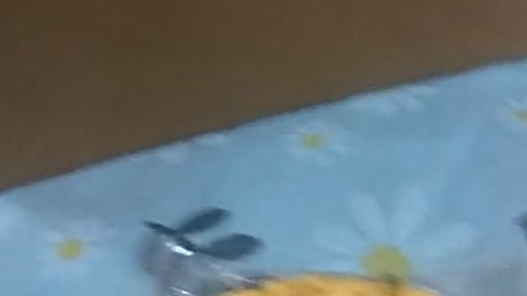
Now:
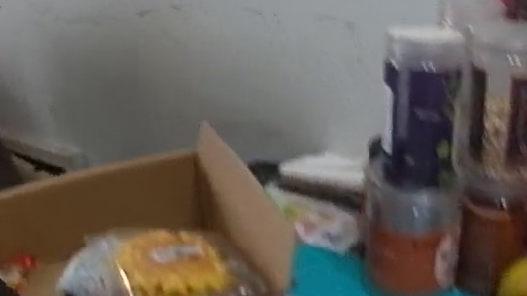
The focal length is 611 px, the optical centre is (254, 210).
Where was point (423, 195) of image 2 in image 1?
out of view
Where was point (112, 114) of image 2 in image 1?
out of view
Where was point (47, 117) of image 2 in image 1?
out of view
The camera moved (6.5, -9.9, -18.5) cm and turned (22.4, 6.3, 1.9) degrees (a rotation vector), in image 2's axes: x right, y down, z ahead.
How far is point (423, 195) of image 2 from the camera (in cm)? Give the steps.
In image 1: out of view, so can't triangulate
Depth by eye ≈ 45.5 cm
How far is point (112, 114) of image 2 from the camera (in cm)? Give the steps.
In image 1: out of view, so can't triangulate
Depth by eye ≈ 100.6 cm
